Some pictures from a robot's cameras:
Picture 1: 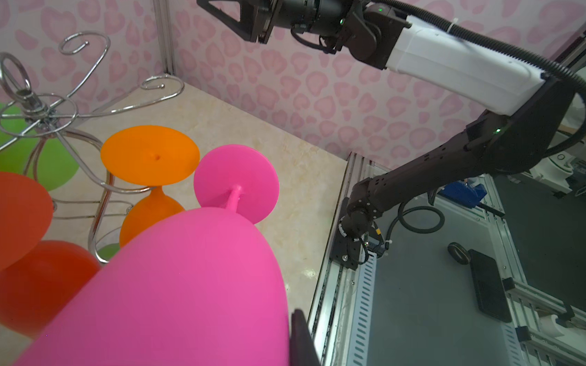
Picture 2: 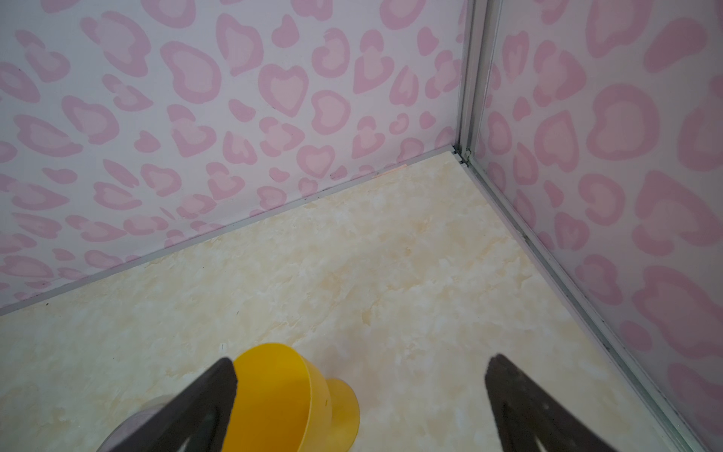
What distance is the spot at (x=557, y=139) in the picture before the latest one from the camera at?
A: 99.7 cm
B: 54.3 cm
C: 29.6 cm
C
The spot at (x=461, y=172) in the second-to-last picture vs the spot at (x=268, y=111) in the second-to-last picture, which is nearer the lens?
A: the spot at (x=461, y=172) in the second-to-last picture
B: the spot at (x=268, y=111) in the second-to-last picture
A
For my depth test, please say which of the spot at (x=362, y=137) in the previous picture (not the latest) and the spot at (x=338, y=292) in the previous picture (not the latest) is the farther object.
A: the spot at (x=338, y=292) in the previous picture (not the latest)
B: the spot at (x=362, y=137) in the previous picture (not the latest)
B
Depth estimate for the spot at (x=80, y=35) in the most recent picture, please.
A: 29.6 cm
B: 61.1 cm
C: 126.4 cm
A
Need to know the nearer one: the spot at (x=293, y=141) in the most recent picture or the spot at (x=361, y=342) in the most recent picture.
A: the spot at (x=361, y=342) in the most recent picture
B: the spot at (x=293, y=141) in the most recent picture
A
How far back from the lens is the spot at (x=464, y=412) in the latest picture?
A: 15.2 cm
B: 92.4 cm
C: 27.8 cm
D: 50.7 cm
C
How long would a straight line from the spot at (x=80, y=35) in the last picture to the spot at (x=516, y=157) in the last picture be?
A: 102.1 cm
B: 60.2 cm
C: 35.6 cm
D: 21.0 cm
B
